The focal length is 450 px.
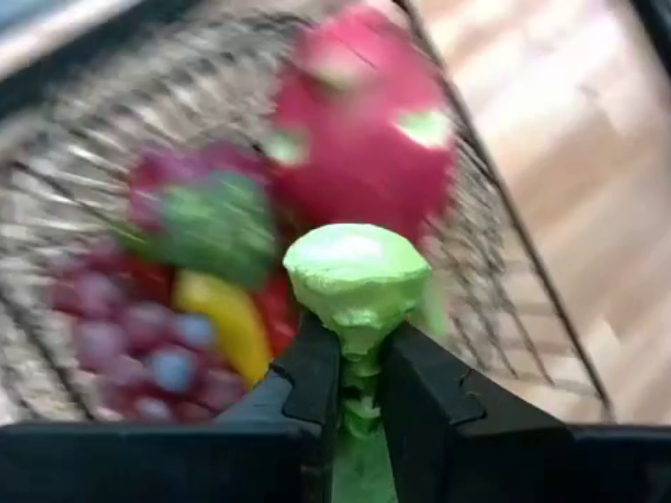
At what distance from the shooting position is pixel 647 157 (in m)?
0.438

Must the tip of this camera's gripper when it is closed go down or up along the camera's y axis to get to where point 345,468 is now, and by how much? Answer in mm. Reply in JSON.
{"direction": "down", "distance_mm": 27}

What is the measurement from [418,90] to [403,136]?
0.021 meters

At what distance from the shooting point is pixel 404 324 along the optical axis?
96 millimetres

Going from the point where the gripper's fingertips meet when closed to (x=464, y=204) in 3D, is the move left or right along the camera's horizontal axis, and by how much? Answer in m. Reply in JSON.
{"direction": "right", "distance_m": 0.099}

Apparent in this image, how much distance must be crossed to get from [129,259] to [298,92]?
4.89 inches

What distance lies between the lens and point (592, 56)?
41.6 centimetres

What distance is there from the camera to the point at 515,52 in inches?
15.34

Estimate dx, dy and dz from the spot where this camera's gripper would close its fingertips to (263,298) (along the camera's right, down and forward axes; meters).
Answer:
(-0.044, 0.004, 0.123)

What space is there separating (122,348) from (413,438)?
19.5 cm

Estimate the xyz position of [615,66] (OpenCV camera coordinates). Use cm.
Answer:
(25.9, -17.1, 42.4)

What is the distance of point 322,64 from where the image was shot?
0.188m

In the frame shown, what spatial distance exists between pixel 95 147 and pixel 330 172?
0.181 metres

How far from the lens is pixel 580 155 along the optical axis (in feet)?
1.355

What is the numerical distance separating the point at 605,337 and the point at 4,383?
0.483 meters

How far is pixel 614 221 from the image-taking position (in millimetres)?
427

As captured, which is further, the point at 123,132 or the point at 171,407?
the point at 123,132

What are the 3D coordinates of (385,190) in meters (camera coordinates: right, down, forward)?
(0.021, -0.026, 0.192)

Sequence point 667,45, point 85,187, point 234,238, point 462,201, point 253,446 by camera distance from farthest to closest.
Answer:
point 667,45, point 462,201, point 85,187, point 234,238, point 253,446

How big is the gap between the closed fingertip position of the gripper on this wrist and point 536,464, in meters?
0.069

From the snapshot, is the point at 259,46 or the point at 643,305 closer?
the point at 259,46

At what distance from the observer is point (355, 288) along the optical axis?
0.087 metres

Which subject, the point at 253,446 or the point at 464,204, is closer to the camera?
the point at 253,446

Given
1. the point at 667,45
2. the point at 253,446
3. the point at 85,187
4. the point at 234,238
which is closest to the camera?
the point at 253,446

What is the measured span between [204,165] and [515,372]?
0.314 meters

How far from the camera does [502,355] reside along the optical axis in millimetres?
391

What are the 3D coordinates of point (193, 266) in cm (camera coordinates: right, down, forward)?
(-7.3, 0.8, 22.9)
